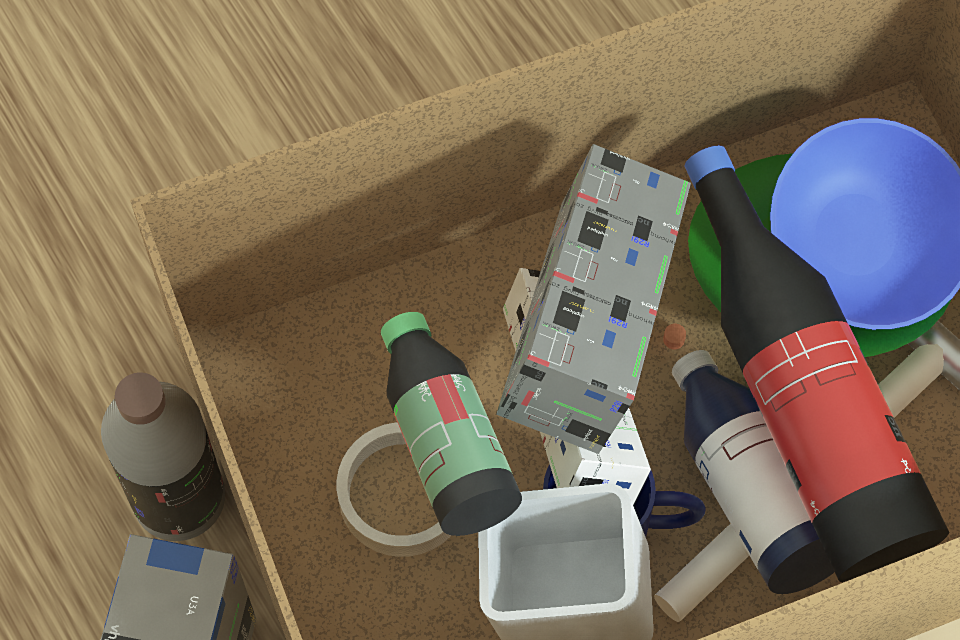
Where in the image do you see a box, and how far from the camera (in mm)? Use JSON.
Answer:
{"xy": [595, 301], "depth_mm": 1342}

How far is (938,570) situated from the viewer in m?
1.313

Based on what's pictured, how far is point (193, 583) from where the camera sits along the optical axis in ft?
4.394

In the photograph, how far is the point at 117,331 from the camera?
5.153 feet

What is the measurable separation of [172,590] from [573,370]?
285mm

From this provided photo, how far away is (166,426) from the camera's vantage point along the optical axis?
4.476 ft

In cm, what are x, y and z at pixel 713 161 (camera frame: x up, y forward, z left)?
(10.7, 145.1, -15.7)

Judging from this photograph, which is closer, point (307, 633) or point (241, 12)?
point (307, 633)

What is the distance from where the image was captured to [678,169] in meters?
1.621

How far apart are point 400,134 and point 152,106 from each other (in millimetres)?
306

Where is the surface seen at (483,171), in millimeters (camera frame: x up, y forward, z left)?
(104, 1511, -2)

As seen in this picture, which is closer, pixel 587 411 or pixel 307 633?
pixel 587 411

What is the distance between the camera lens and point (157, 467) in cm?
137.9

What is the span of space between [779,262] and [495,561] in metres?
0.270

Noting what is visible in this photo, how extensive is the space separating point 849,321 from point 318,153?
389mm

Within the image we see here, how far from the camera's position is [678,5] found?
1.682 metres

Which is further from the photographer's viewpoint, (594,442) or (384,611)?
(384,611)

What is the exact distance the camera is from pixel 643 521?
1420 mm
